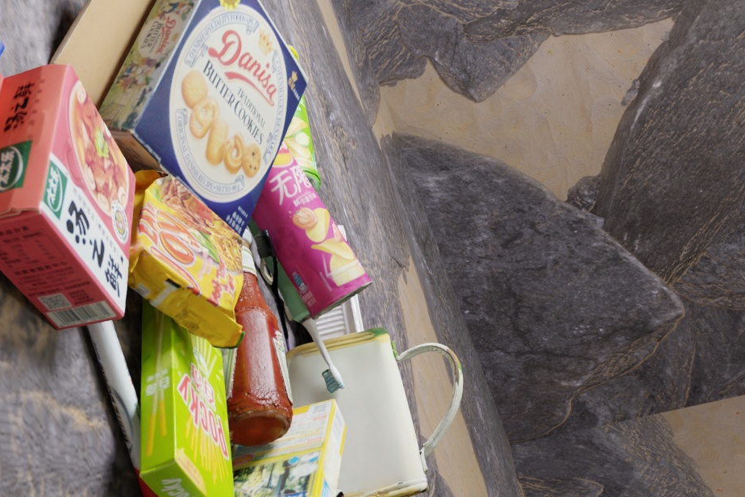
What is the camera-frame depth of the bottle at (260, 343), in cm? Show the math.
Opposite edges: (246, 238), (245, 446)
Physical size across the line of sight ≈ 17.7 cm
Size in pixels = √((246 − 245)² + (446 − 238)²) = 208 px
Focal length ≈ 740 px
Distance = focal length × physical size ÷ size in pixels = 740 × 17.7 ÷ 208 = 63.0 cm
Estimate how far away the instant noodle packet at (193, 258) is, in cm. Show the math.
Opposite edges: (138, 173), (237, 346)
Physical size across the line of sight ≈ 14.1 cm
Size in pixels = √((237 − 138)² + (346 − 173)²) = 199 px
Distance = focal length × physical size ÷ size in pixels = 740 × 14.1 ÷ 199 = 52.4 cm
